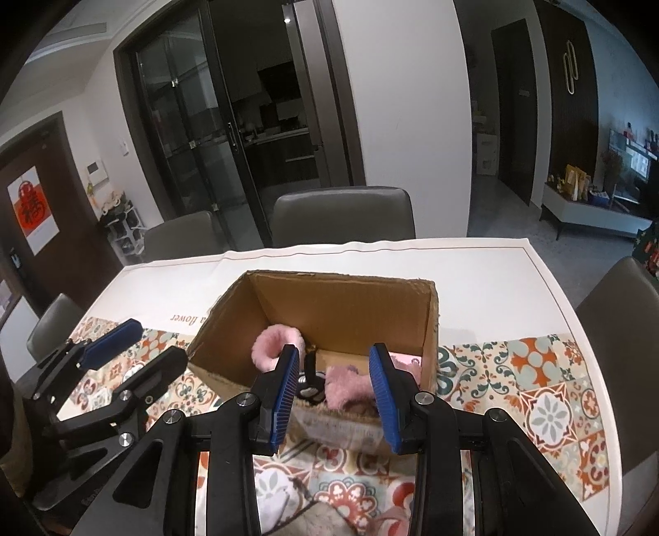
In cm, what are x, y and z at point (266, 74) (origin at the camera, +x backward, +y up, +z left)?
(-245.6, 281.9, 90.0)

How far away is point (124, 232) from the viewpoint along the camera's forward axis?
150.3 cm

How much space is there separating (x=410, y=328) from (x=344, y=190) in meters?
0.428

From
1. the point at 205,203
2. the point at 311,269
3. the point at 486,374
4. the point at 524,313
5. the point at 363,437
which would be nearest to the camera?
the point at 363,437

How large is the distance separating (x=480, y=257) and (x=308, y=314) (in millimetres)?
391

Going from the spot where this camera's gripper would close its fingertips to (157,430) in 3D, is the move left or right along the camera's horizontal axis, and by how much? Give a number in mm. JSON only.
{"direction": "left", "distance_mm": 59}

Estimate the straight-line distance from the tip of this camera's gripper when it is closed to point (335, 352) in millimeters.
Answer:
244

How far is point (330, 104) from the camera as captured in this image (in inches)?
44.37

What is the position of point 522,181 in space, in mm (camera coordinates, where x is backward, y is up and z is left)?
(-2083, 1142, -2105)

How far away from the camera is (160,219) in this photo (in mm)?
1632

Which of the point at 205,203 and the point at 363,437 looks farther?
the point at 205,203

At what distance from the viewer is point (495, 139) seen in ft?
7.747

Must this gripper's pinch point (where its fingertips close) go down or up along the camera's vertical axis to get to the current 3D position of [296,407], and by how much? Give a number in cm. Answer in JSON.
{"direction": "down", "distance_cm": 5.4}

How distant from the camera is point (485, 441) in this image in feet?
0.200

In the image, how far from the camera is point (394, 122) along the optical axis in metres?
1.035

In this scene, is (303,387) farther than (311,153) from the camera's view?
No

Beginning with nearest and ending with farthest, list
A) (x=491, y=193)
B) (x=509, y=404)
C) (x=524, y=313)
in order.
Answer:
(x=509, y=404)
(x=524, y=313)
(x=491, y=193)

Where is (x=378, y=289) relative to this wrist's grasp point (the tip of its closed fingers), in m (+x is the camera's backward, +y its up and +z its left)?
(-0.133, 0.031, -0.046)

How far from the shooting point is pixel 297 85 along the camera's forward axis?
102.05 inches

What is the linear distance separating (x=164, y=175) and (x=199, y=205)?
40.0 centimetres

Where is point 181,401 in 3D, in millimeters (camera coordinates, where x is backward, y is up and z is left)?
(-336, -197, 255)

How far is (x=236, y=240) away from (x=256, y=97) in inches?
97.55

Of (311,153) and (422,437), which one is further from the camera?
(311,153)

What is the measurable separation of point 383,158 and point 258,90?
9.088ft

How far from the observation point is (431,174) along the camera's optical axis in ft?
3.861

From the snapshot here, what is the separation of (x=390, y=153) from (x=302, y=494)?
1.343 metres

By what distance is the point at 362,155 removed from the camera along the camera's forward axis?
3.898ft
